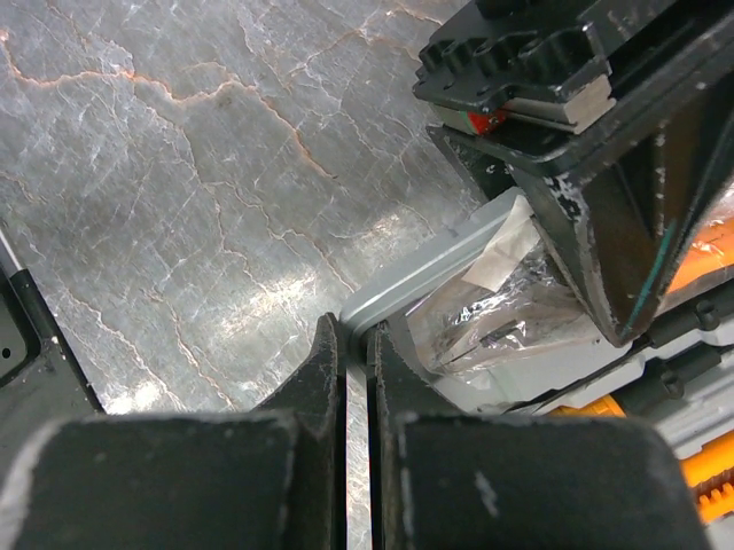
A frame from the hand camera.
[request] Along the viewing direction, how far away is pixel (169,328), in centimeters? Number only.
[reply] 25.0
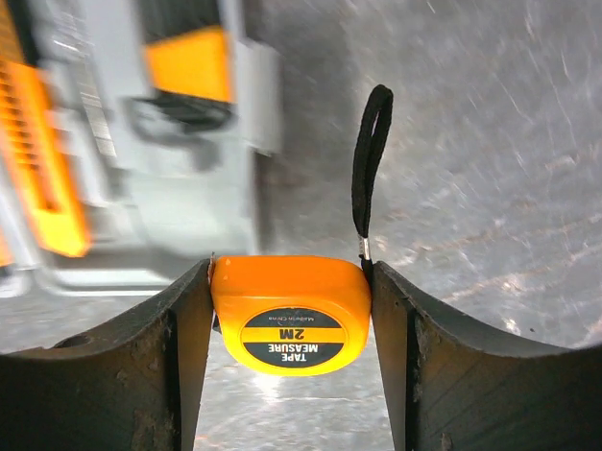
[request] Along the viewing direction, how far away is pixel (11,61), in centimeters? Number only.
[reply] 15.3
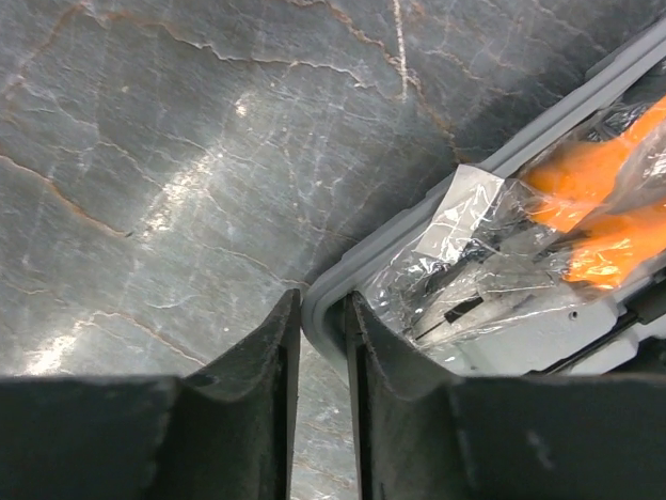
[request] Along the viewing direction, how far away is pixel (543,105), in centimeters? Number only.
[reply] 14.3
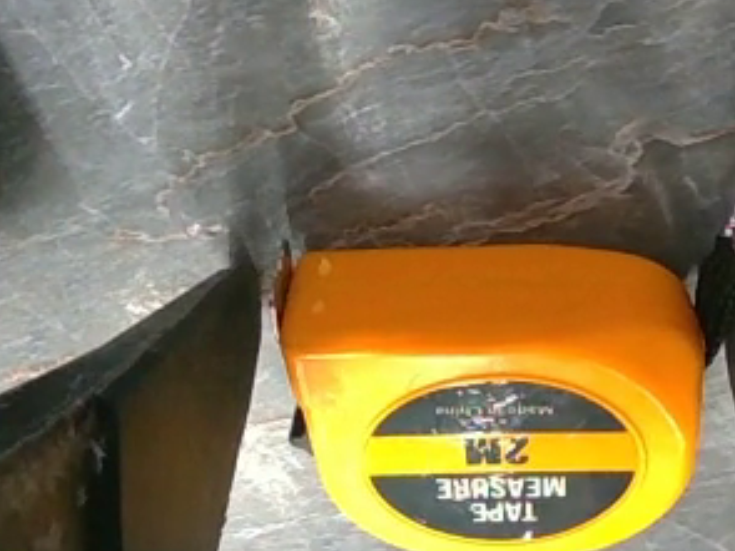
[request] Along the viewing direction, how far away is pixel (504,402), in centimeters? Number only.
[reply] 13.8
